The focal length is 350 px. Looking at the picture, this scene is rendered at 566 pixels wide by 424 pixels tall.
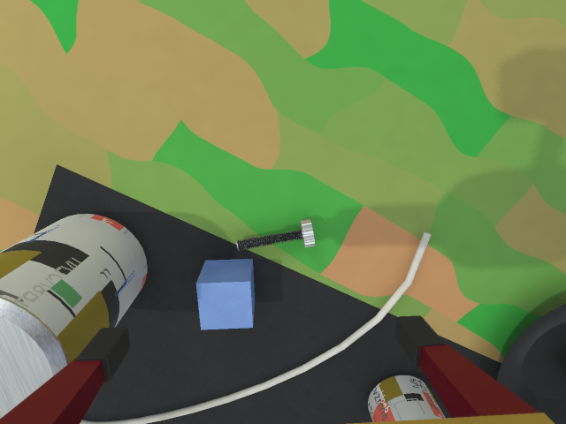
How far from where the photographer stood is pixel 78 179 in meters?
0.23

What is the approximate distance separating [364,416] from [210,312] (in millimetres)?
179

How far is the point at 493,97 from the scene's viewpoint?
0.23 metres

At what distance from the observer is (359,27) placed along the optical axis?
211 millimetres

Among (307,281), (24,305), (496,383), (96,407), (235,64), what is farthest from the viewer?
(96,407)

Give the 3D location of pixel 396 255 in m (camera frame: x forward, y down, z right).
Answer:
(0.256, 0.032, 0.084)

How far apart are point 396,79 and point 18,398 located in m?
0.26

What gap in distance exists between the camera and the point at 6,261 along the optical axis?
6.29 inches

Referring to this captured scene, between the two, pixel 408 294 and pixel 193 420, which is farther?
pixel 193 420

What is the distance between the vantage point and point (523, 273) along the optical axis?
0.27 m

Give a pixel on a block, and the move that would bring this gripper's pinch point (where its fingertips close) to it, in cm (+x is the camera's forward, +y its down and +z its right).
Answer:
(226, 294), offset (8.8, 0.6, -2.9)

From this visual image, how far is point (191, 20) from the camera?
0.675 feet

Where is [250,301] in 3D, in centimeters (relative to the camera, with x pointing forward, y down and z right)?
(22.3, 5.8, -2.1)

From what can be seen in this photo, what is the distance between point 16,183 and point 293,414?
10.85 inches

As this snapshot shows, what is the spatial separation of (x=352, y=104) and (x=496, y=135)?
0.10 metres

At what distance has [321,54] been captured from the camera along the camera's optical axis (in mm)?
214

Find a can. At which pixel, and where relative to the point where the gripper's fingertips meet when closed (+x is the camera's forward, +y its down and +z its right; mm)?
(62,297), offset (24, -8, -94)

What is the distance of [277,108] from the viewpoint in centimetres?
22.2

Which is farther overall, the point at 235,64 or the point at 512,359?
the point at 512,359

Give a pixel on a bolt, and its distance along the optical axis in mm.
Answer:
(281,237), 235 mm
